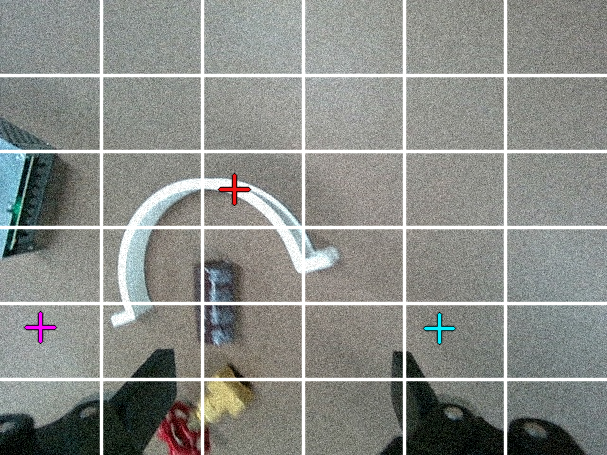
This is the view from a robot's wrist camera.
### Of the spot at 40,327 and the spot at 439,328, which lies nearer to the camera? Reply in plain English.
The spot at 439,328 sits closer.

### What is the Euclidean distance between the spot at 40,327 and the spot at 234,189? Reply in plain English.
roughly 26.6 cm

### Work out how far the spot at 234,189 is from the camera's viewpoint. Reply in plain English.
26.2 cm or so.

